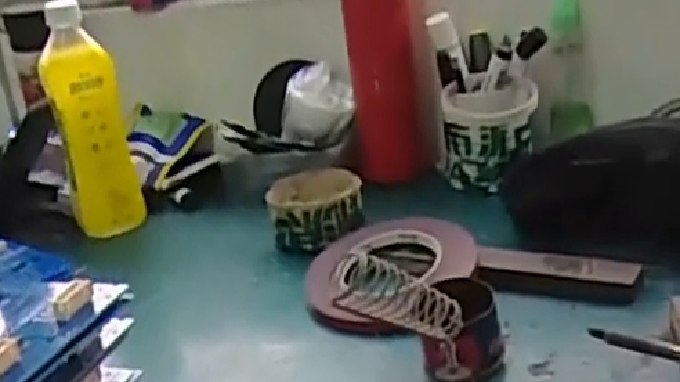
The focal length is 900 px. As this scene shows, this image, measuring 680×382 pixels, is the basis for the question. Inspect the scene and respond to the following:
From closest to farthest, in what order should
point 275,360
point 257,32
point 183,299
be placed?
point 275,360 < point 183,299 < point 257,32

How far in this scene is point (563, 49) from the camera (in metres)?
0.78

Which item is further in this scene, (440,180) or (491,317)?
(440,180)

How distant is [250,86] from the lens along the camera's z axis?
0.97 meters

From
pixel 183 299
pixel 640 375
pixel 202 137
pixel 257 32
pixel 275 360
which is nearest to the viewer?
pixel 640 375

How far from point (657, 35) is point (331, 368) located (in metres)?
0.41

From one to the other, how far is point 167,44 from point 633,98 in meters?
0.49

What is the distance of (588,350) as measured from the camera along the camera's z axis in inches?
22.11

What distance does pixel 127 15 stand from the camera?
3.197 ft

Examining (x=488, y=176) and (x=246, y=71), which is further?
(x=246, y=71)

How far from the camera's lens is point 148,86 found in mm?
1041

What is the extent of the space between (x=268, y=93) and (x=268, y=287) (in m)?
0.26

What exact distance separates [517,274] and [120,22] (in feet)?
1.81

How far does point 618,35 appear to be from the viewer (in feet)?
2.54

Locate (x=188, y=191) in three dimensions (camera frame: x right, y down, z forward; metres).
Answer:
(-0.150, 0.001, 0.895)

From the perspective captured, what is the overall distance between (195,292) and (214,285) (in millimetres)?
23

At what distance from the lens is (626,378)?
1.759ft

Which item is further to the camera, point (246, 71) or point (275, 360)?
point (246, 71)

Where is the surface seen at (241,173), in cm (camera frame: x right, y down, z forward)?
(-9.7, -1.7, 89.3)

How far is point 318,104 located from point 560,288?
0.31 metres

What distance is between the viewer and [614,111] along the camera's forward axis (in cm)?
87.5

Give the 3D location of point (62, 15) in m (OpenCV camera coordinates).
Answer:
(-0.239, -0.151, 0.787)

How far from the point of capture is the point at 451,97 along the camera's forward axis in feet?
2.52
